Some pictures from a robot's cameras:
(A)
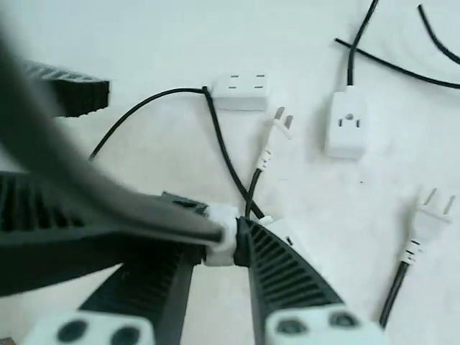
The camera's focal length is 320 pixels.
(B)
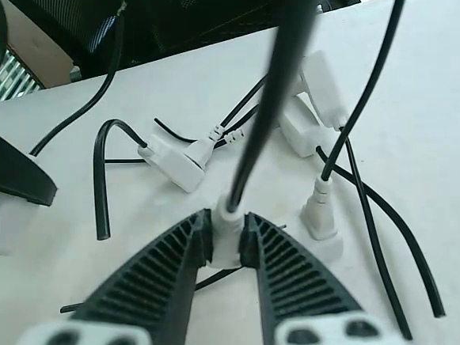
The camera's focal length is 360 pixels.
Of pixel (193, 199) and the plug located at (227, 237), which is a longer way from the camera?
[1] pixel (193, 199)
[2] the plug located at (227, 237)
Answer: [1] pixel (193, 199)
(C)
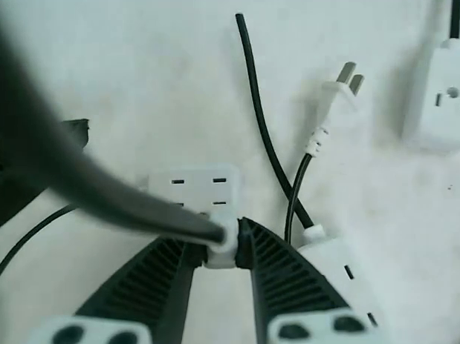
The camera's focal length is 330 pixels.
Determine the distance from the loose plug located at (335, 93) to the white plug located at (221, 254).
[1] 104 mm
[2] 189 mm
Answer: [1] 104 mm
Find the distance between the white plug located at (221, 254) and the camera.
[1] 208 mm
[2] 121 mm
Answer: [2] 121 mm
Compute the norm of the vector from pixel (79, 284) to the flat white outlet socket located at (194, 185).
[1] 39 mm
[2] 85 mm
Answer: [2] 85 mm
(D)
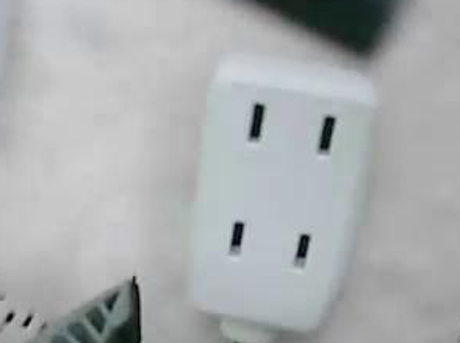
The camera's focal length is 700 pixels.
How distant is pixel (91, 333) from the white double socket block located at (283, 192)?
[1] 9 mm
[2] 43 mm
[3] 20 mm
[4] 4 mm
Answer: [2] 43 mm
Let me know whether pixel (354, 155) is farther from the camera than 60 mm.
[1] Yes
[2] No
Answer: [1] Yes
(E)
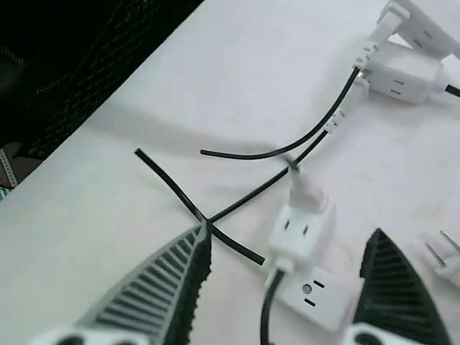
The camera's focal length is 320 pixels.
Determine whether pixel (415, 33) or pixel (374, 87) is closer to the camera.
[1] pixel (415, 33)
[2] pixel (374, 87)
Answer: [1] pixel (415, 33)
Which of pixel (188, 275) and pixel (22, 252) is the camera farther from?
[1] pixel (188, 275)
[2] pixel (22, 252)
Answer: [2] pixel (22, 252)
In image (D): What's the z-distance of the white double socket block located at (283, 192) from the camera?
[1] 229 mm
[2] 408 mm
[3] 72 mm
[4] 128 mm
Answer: [4] 128 mm
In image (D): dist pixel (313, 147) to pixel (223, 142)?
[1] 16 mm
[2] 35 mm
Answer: [1] 16 mm
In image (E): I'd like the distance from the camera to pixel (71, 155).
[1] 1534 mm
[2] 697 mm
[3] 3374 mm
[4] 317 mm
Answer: [4] 317 mm
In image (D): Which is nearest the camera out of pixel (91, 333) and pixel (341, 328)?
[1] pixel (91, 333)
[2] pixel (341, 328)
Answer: [1] pixel (91, 333)
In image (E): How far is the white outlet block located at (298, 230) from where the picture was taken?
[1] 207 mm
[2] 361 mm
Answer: [1] 207 mm
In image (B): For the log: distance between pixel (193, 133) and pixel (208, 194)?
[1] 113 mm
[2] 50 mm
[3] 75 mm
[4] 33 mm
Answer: [3] 75 mm
